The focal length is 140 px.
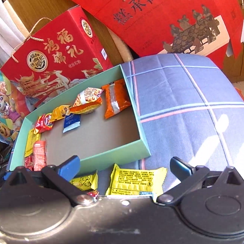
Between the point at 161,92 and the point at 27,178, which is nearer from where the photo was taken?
the point at 27,178

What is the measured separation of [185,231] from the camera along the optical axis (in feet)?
0.113

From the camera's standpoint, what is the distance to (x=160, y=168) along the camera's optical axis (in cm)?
20.2

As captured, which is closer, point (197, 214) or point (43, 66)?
point (197, 214)

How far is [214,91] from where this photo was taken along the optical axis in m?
0.277

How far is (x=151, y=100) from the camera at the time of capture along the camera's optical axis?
0.309m

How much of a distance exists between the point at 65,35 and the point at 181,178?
36.2 cm

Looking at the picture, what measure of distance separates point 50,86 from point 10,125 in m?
0.310

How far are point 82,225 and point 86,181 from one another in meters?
0.206

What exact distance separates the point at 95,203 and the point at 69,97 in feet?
1.275

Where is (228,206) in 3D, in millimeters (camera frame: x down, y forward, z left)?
(36, 38, -45)

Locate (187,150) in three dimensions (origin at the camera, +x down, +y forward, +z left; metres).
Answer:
(0.047, 0.211, -0.110)

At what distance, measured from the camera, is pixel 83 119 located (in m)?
0.354

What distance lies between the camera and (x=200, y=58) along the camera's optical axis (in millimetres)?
386

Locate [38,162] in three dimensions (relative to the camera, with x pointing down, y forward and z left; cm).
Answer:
(10.3, 30.4, 21.7)

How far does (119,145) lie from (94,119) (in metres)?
0.106

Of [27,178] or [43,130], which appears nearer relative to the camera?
[27,178]

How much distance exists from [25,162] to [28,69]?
0.282 m

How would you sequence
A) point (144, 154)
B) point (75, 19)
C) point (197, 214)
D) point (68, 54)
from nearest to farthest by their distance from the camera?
point (197, 214) < point (144, 154) < point (75, 19) < point (68, 54)

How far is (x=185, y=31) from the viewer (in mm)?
359

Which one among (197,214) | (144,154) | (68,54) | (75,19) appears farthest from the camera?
(68,54)

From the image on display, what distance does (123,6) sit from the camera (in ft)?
0.993

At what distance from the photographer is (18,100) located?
0.463m
